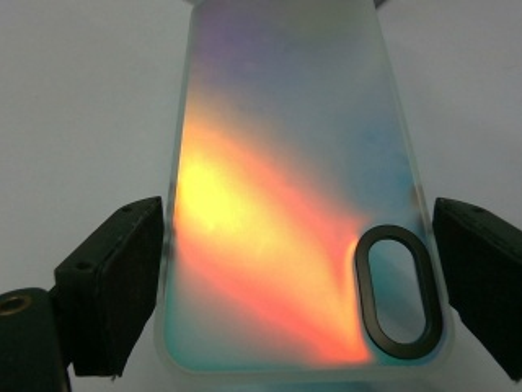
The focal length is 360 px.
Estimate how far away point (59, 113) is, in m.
0.171
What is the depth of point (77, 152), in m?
0.158
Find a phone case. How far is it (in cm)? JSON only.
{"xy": [302, 270], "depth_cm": 8.0}
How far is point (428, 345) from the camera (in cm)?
7.2
